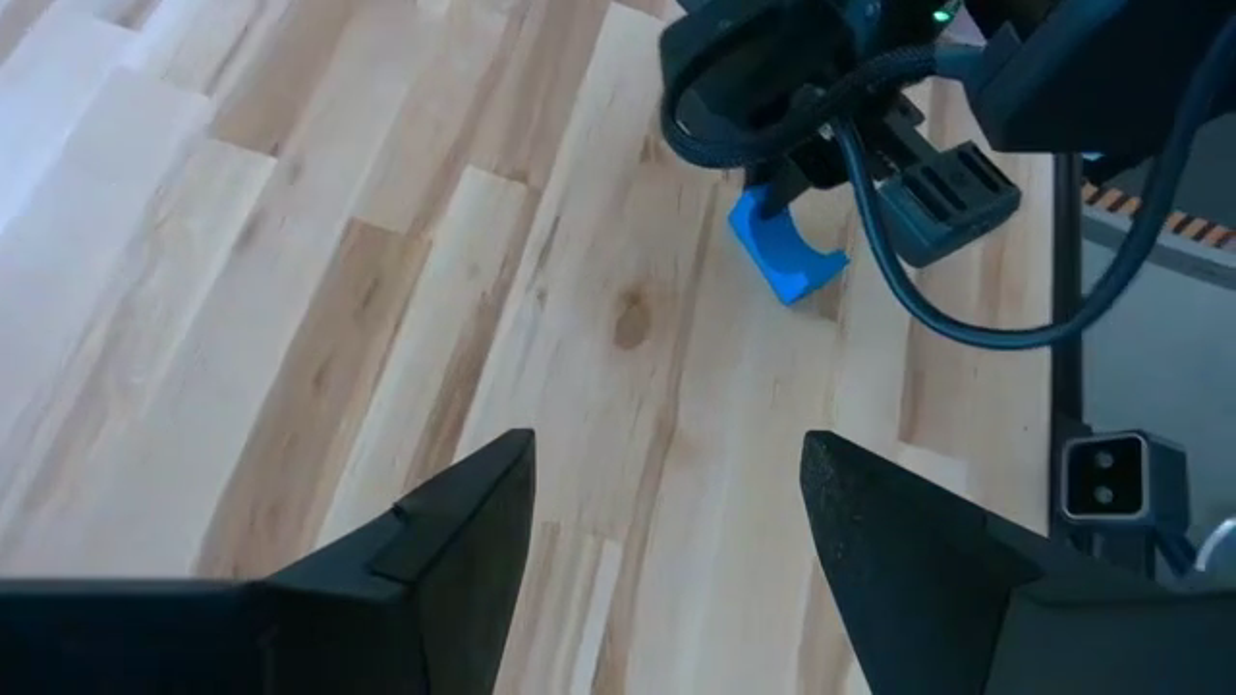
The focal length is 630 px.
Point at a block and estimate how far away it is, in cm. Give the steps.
Location: (779, 251)
Opposite edges: (738, 202), (821, 285)
Apparent size = sqrt((821 - 738)^2 + (285 - 202)^2) = 117 px
Real size ≈ 6.4 cm
Distance from the camera = focal length * real size / apparent size = 630 * 6.4 / 117 = 34.5 cm
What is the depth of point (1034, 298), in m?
0.379
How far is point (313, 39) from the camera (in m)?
0.336
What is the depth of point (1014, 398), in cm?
35.5
